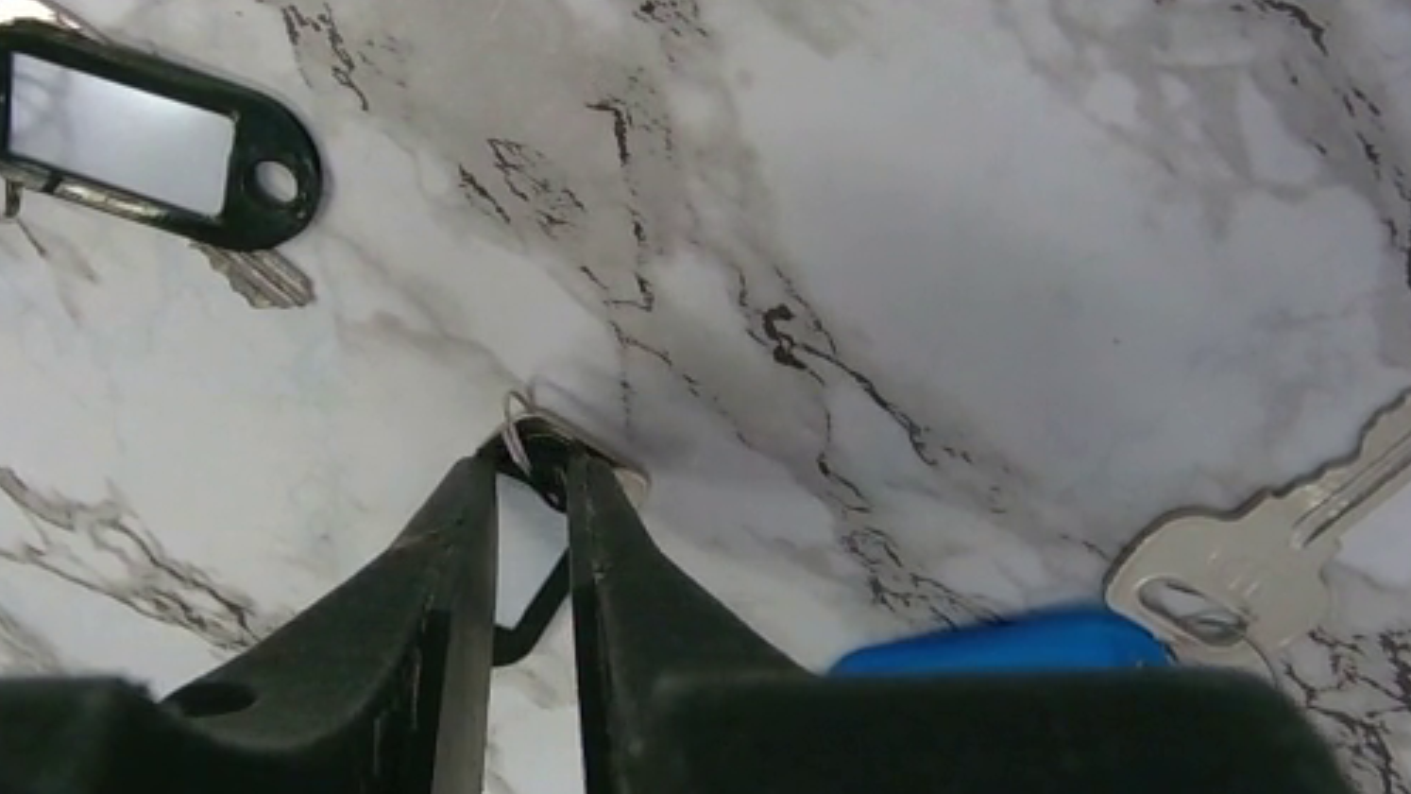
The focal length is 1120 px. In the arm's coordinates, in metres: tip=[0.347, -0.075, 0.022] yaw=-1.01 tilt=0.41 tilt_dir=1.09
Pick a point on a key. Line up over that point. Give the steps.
Key: at (1228, 588)
Spot straight below the gripper: (546, 442)
Offset right in the image: about 0.091 m
Offset up in the image: about -0.009 m
Image right, in the arm's axes = (cos(yaw), sin(yaw)) = (cos(-1.01), sin(-1.01)) = (0.532, -0.847)
Image up, in the arm's axes = (-sin(yaw), cos(yaw)) = (0.847, 0.532)
Move = offset right * image right + offset up * image up = 0.091 * (0.532, -0.847) + (-0.009) * (0.847, 0.532) = (0.041, -0.082) m
Goal = tip + move = (0.347, -0.075) + (0.041, -0.082) = (0.388, -0.157) m
Length of the move = sqrt(0.041^2 + (-0.082)^2) = 0.092 m
Lined up before moving (within 0.02 m)? 0.092 >= 0.02, so no
